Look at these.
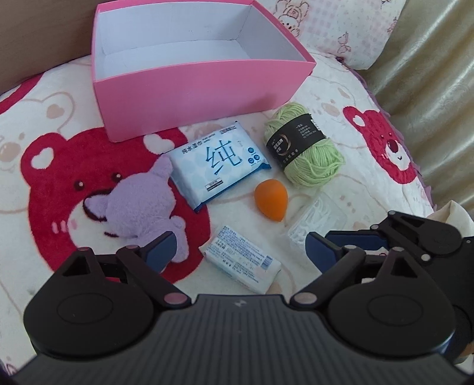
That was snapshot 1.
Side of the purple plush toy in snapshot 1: left.
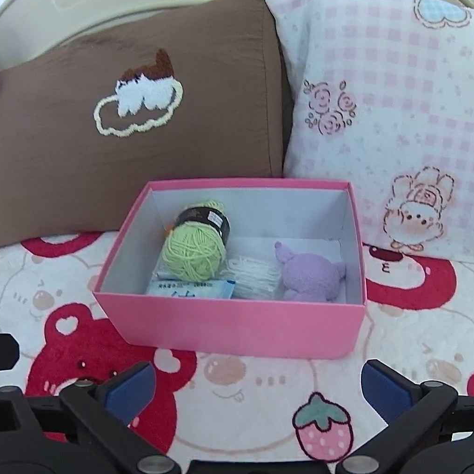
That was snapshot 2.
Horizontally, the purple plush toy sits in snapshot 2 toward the right.
